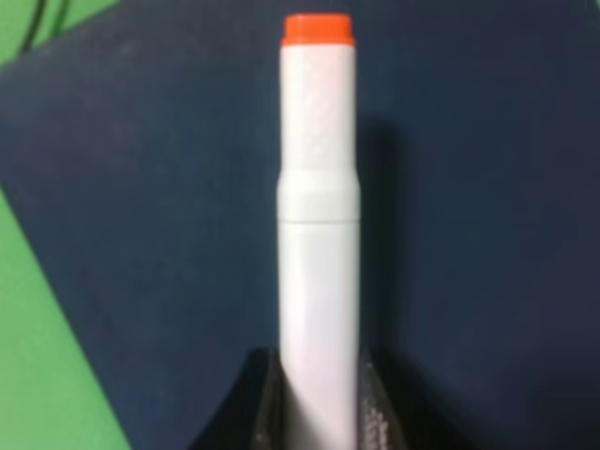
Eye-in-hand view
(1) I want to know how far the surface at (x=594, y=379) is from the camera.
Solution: Roughly 0.10 metres.
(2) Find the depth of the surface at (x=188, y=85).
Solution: Roughly 0.16 metres.
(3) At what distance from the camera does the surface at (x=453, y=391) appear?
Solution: Roughly 0.16 metres.
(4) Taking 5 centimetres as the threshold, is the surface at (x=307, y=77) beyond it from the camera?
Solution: Yep.
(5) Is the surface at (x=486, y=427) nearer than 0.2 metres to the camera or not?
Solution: Yep.
